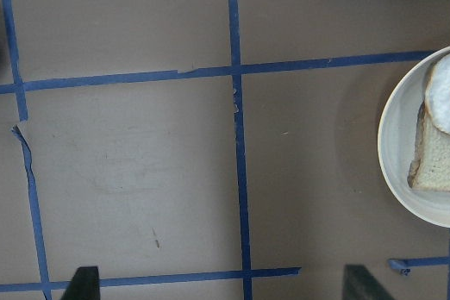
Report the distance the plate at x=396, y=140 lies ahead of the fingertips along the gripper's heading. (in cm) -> It's 28.5 cm.
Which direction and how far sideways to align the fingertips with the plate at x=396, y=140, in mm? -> Roughly 216 mm to the right.
